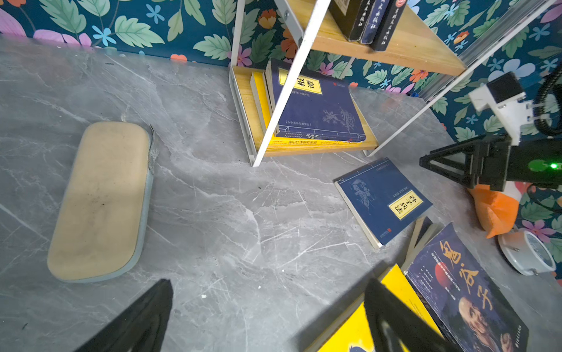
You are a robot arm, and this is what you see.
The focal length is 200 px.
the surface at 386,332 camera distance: 8.0 cm
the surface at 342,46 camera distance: 18.9 cm
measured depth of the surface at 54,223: 22.2 cm
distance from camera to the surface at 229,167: 32.6 cm
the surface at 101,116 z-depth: 29.6 cm
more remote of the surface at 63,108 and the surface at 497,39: the surface at 497,39
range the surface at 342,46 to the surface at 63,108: 38.2 cm
